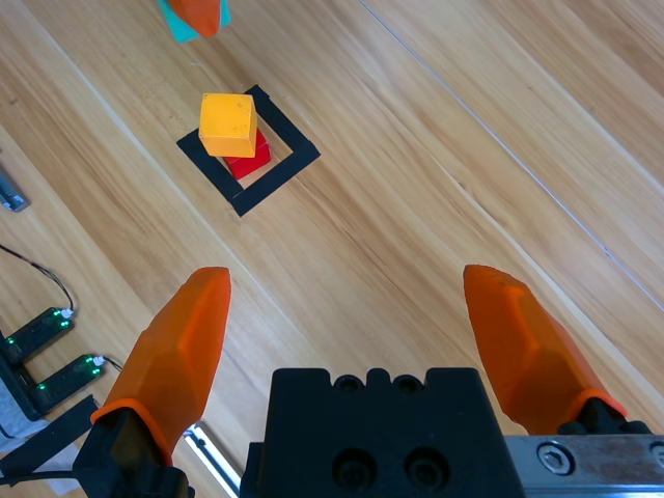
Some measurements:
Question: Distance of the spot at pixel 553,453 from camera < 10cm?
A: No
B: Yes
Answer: B

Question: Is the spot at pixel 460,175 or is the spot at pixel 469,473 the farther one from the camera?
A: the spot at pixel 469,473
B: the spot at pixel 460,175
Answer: B

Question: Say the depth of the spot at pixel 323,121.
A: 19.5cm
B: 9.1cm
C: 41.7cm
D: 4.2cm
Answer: C

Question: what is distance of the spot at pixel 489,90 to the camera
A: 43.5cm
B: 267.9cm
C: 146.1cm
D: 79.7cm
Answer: A

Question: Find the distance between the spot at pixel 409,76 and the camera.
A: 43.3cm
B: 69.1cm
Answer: A

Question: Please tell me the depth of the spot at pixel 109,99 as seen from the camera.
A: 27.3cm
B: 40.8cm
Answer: B

